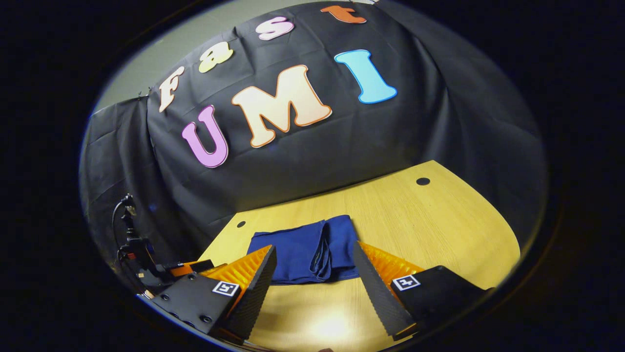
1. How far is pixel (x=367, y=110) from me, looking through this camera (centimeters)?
52.2
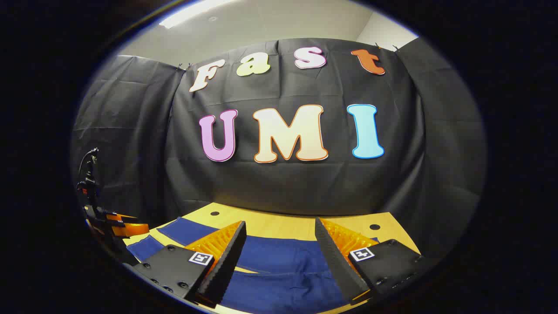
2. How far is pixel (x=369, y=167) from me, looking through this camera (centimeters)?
57.9
